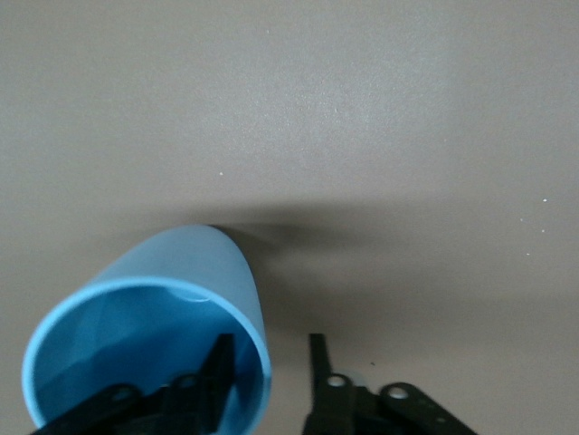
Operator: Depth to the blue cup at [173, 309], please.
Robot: roughly 20.6 centimetres
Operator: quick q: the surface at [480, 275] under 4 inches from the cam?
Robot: no
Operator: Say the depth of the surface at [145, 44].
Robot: roughly 19.1 centimetres
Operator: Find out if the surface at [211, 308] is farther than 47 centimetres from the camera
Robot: no
